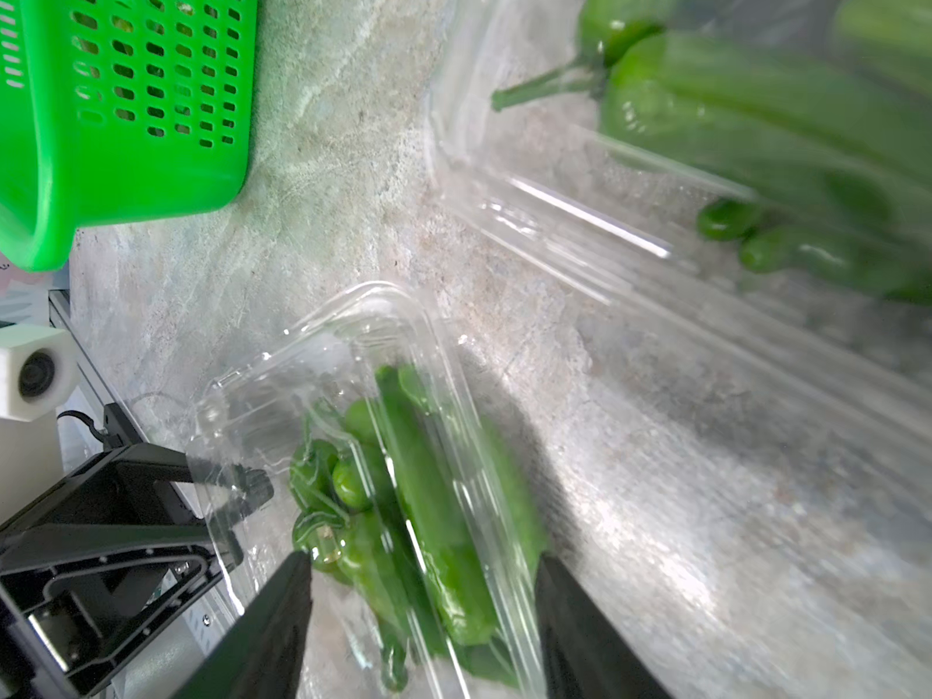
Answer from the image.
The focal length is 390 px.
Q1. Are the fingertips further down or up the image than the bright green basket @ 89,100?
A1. Down.

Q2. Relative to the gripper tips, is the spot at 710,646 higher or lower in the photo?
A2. Lower.

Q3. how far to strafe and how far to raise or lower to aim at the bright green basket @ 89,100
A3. Left by 12.8 centimetres; up by 10.0 centimetres.

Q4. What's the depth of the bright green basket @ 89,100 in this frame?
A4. ~14.6 centimetres.

